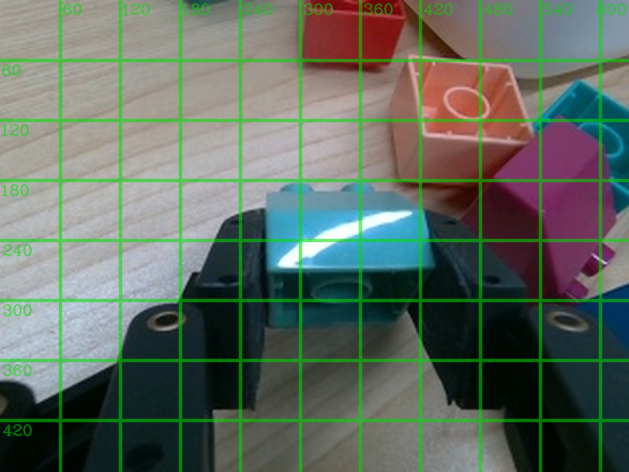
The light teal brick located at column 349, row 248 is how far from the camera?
8.0 cm

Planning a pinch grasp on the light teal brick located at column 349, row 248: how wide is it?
3.0 cm

